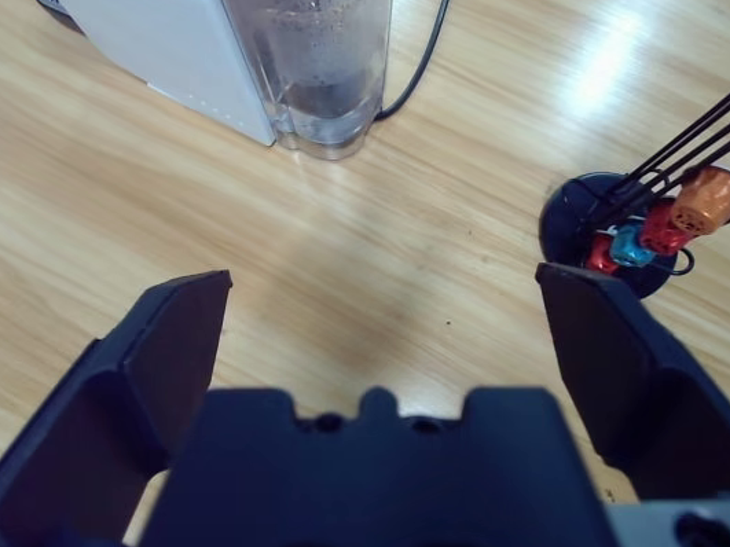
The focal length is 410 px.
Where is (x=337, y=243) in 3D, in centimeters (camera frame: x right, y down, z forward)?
(-2.2, -2.4, 33.4)

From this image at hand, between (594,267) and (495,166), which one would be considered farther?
(495,166)

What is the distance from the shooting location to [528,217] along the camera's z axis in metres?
0.34

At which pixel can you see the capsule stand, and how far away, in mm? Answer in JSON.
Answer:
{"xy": [613, 226], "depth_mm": 290}

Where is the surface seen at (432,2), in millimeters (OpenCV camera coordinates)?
(63, -253, 390)

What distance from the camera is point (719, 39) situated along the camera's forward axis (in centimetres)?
38.3

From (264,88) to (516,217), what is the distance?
0.22 m

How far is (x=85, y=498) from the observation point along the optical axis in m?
0.07

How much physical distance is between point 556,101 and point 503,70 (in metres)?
0.05

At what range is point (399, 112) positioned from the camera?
0.36m

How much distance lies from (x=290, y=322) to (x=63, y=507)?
0.26 m

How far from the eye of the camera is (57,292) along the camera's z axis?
12.74 inches

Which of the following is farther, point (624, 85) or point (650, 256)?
point (624, 85)

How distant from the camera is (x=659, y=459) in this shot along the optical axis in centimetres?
7.3

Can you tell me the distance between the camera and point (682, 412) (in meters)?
0.07

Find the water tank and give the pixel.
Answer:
(318, 47)

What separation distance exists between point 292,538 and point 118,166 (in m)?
0.39

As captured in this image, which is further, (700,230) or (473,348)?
(473,348)

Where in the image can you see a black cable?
[432,43]

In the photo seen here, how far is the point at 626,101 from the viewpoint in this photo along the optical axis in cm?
36.5
